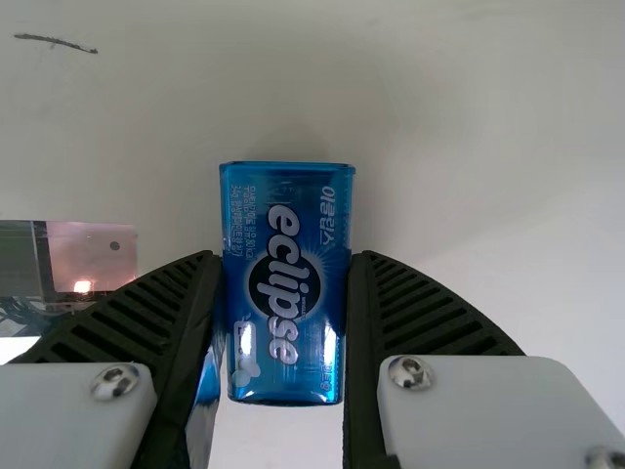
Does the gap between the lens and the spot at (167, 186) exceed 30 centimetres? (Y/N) N.
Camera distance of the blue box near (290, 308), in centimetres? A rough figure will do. 11 centimetres or so.
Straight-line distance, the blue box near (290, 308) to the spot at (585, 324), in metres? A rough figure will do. Somewhere around 0.13 metres.
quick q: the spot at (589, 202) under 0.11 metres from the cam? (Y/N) N.
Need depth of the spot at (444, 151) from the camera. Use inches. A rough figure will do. The camera is 5 inches from the spot at (444, 151).
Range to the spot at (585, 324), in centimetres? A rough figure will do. Roughly 15 centimetres.
